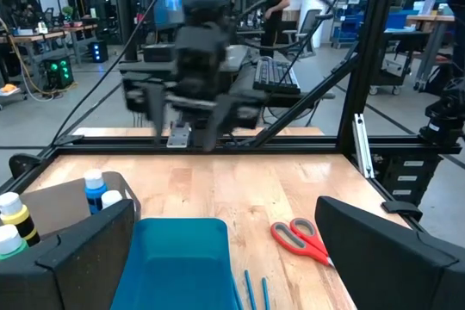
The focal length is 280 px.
Estimate the straight-line distance from the gripper tips to the red scissors near (x=303, y=244).
1) 981 millimeters
2) 366 millimeters
3) 599 millimeters
2)
